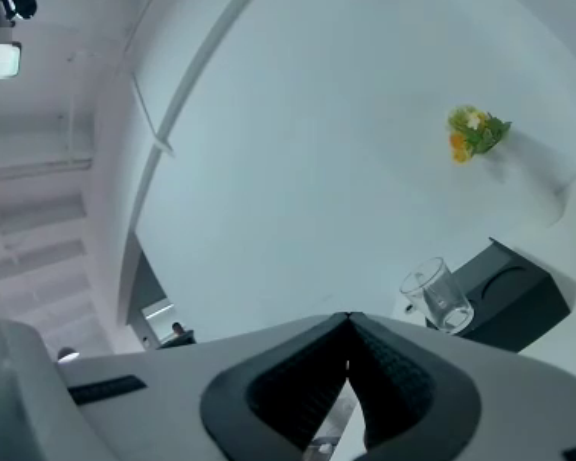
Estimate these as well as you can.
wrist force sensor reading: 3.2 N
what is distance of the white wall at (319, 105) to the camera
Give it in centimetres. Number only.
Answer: 68.9
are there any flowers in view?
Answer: yes, there are
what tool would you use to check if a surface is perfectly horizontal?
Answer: a spirit level
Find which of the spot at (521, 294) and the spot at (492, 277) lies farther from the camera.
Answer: spot at (492, 277)
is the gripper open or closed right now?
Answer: looks nearly closed
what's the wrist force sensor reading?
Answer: the wrist force sensor reads 3.2 N.
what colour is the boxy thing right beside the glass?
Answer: it's black.
